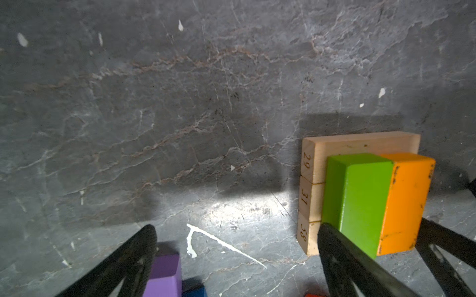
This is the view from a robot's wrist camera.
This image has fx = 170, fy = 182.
### In the camera view, does sliding the purple cube seen at <164, 283> toward the green block seen at <359, 173> mean moving it right or left?
Right.

### Would a robot be mistaken if it reported that the purple cube seen at <164, 283> appears left of the orange block seen at <414, 167> in the camera image?
No.

### If the camera wanted to lean toward the orange block seen at <414, 167>, which way would it lean, left or right?
Right.

